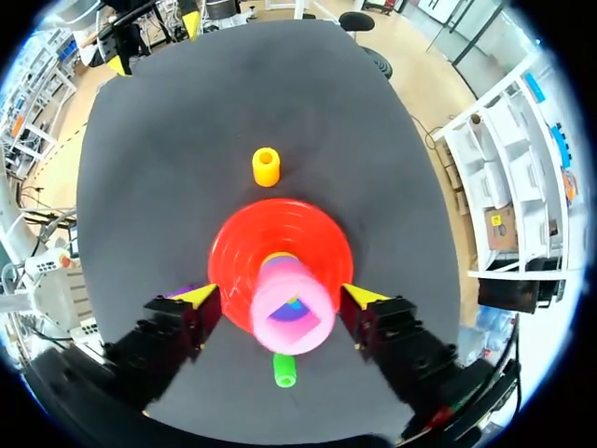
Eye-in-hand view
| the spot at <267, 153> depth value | 19.8 cm |
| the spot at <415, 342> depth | 5.3 cm |
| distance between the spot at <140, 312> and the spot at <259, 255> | 21.7 cm |
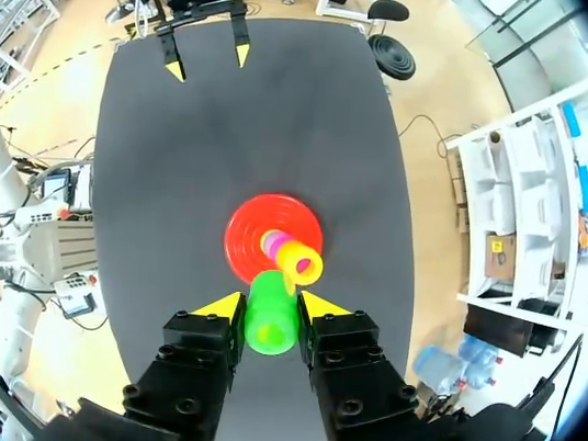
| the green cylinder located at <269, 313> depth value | 9.7 cm |
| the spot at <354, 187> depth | 43.5 cm |
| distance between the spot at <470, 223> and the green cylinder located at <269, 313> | 161.9 cm |
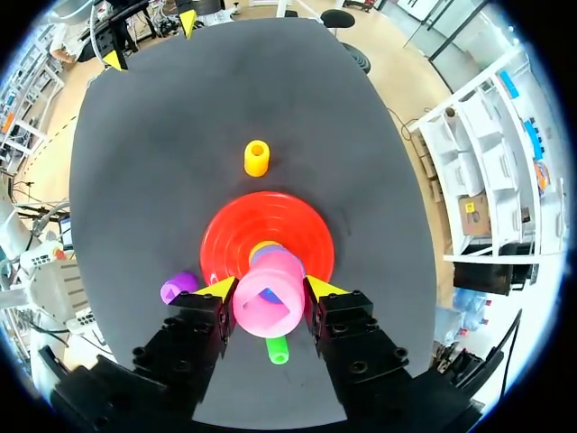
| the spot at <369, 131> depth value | 27.6 cm |
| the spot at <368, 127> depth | 27.7 cm |
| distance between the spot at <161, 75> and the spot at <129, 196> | 25.0 cm |
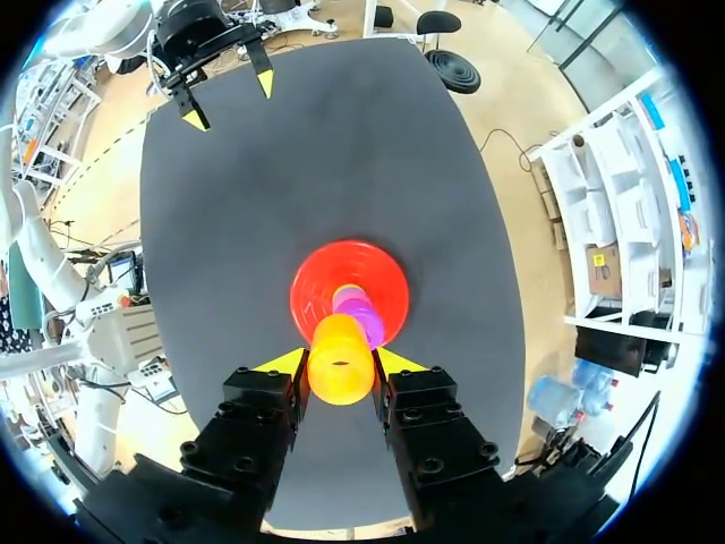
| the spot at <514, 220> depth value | 109.3 cm |
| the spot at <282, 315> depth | 34.7 cm |
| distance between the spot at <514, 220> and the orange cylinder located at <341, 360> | 139.6 cm |
